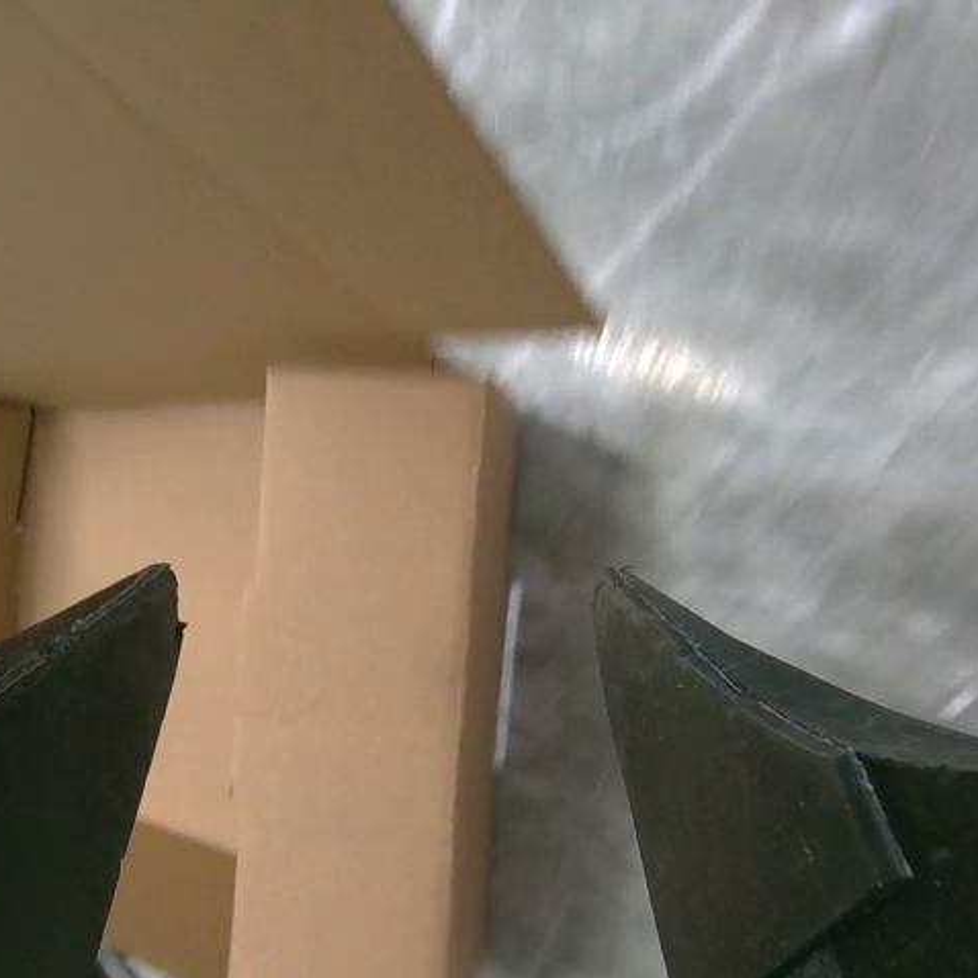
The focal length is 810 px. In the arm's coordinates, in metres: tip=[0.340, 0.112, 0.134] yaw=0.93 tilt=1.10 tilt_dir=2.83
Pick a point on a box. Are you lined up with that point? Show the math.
Box: pixel (76, 215)
Where the gripper would land, going straight down: (604, 589)
Error right in the image: about -0.060 m
Error up in the image: about 0.077 m
Image right, in the arm's axes = (cos(yaw), sin(yaw)) = (cos(0.93), sin(0.93)) = (0.598, 0.802)
Image up, in the arm's axes = (-sin(yaw), cos(yaw)) = (-0.802, 0.598)
Move = error right * image right + error up * image up = -0.060 * (0.598, 0.802) + 0.077 * (-0.802, 0.598) = (-0.098, -0.002) m
Goal = tip + move = (0.340, 0.112) + (-0.098, -0.002) = (0.242, 0.110) m
Distance to move = sqrt((-0.098)^2 + (-0.002)^2) = 0.098 m
Lined up (within 0.02 m)? 0.098 >= 0.02, so no
